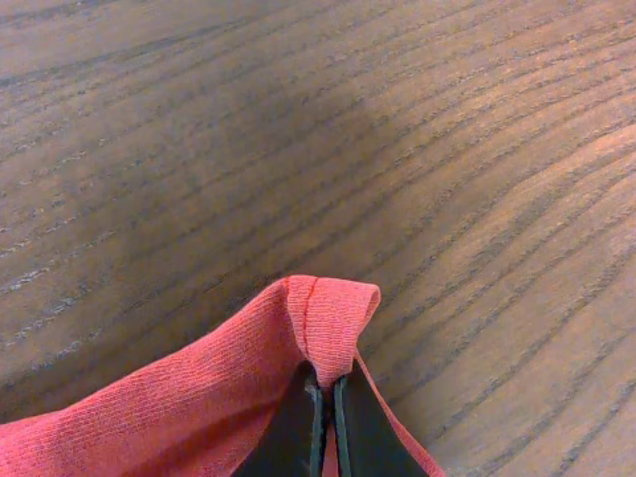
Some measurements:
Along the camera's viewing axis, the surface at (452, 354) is 0.104 m out.
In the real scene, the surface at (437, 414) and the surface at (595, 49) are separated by 0.112 m, point to point.
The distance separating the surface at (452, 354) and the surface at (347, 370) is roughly 0.031 m.
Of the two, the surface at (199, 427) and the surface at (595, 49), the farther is the surface at (595, 49).
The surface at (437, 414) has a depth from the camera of 0.102 m.
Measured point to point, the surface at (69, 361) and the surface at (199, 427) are 0.032 m apart.
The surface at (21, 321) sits 0.094 m from the camera.
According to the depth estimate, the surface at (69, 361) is 0.094 m from the camera.
